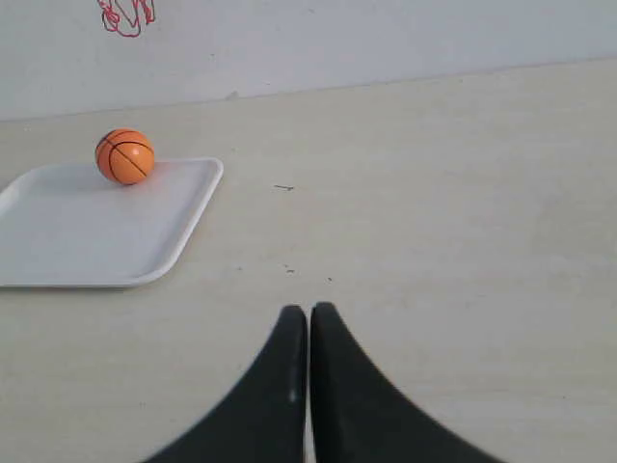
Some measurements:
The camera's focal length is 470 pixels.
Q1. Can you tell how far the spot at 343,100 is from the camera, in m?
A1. 0.630 meters.

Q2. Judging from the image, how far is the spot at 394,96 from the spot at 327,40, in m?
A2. 0.118 meters.

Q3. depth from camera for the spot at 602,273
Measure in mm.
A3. 329 millimeters.

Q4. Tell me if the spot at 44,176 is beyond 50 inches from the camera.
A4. No.

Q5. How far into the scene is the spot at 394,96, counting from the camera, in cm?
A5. 61.7 centimeters.

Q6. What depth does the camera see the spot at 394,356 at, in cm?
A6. 29.8 centimeters.

